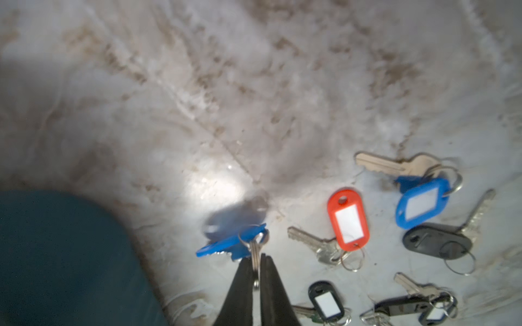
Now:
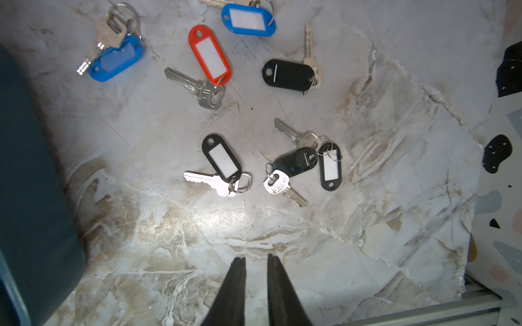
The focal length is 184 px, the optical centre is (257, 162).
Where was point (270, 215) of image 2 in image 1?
out of view
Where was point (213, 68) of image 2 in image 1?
[348, 233]
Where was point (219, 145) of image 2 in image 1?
[328, 293]
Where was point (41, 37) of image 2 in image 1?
[146, 194]
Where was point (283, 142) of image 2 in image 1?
[396, 290]
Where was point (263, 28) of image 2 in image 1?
[433, 204]
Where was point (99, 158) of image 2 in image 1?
[200, 291]
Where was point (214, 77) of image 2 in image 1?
[346, 241]
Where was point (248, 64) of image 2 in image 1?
[390, 227]
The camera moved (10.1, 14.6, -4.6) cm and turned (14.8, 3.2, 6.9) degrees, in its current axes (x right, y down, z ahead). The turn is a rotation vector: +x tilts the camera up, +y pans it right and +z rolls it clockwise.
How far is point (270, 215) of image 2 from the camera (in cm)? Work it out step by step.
In image 1: out of view, so can't triangulate
Depth by eye ≈ 19.5 cm
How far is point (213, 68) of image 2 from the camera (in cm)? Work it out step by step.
In image 1: (348, 233)
Lens distortion: small, but non-square pixels can throw off triangulation
Depth by eye ≈ 16.0 cm
